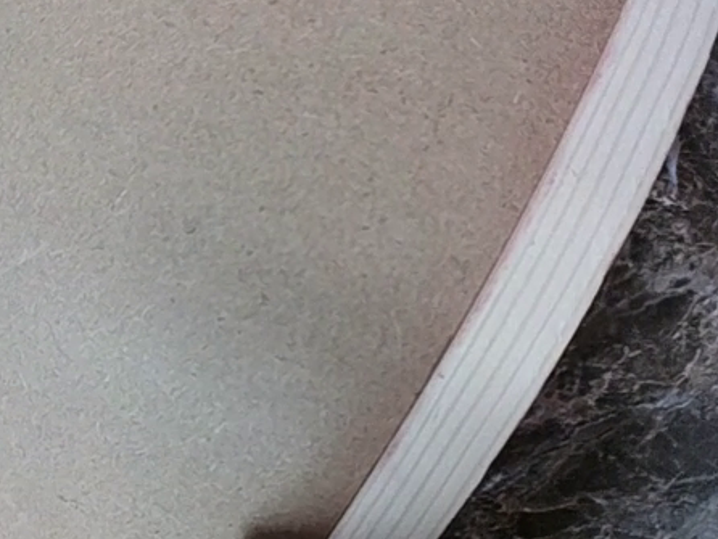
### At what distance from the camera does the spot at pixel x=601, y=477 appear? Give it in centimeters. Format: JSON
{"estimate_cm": 9.0}

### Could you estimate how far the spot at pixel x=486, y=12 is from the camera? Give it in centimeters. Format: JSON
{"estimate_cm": 8.9}

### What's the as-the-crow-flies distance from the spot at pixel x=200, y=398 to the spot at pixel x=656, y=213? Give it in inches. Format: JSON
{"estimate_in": 3.5}

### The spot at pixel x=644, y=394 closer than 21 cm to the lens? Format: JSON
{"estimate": true}

